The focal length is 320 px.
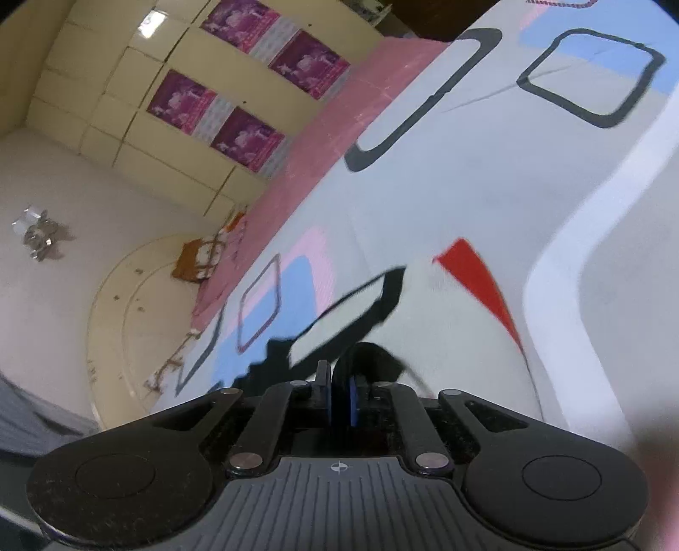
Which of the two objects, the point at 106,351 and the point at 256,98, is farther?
the point at 256,98

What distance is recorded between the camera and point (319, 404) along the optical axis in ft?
0.30

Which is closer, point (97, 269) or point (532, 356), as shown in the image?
point (532, 356)

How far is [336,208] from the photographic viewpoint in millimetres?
338

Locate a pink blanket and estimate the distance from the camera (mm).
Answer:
[322, 140], 1314 mm

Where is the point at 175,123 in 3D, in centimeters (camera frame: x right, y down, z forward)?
(-128.0, -131.9, 194.9)

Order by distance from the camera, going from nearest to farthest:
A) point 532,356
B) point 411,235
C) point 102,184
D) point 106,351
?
point 532,356 < point 411,235 < point 106,351 < point 102,184

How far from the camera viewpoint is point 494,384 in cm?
13.1

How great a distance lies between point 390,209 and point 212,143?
2.42 m

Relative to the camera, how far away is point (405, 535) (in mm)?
39

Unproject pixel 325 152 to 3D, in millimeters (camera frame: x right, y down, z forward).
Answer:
(-62, -579, 1206)

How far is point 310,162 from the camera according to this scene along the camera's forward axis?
51.40 inches

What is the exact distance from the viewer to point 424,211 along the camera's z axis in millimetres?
222

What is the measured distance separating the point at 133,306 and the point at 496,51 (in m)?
1.87

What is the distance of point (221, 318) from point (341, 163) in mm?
325

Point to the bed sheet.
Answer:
[487, 178]

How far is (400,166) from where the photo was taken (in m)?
0.27

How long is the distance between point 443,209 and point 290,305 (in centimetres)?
18.5

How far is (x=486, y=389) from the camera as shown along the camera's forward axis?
13.3 centimetres
